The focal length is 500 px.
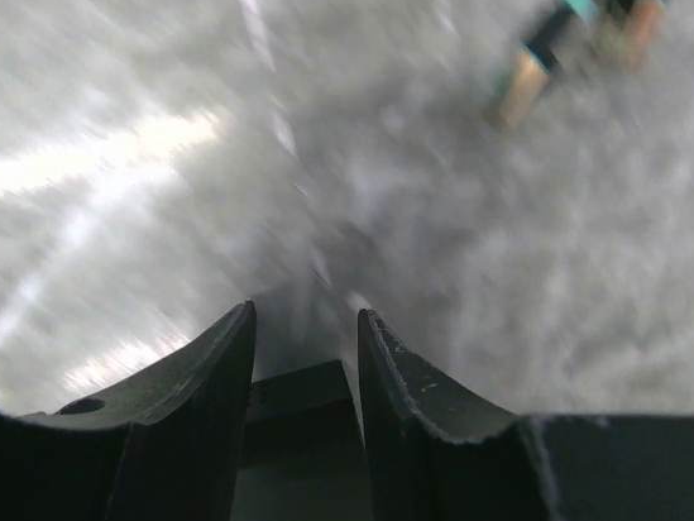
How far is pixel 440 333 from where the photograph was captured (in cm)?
16.3

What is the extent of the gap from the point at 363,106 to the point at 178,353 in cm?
8.7

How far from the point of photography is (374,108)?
5.72 inches

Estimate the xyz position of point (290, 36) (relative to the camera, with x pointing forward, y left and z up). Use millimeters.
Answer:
(138, 16, 63)

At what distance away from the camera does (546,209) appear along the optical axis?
0.523 feet

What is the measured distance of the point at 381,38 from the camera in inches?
5.57

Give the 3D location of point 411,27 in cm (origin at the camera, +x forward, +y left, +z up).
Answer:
(14.2, -1.8, 6.7)

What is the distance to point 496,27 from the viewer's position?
5.72 inches

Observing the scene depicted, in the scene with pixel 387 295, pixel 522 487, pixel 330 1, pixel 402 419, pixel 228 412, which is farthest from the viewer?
pixel 387 295

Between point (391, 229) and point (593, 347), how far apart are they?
0.083m

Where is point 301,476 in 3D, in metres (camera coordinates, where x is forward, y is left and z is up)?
(0.144, 0.013, -0.063)

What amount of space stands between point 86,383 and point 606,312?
0.172m

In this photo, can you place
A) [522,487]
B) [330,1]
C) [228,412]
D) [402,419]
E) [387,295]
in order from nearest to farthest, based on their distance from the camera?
[522,487] → [402,419] → [228,412] → [330,1] → [387,295]

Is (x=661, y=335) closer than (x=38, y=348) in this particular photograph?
No

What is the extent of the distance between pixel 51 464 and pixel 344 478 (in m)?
0.114

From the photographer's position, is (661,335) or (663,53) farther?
(661,335)

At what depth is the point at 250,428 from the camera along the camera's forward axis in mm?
140

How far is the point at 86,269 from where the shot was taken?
143 millimetres

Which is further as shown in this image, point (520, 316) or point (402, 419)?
point (520, 316)

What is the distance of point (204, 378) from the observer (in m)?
0.089

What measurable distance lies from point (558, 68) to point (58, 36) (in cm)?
14.3

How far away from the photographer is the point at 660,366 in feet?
0.584

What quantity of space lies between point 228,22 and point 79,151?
0.182 feet
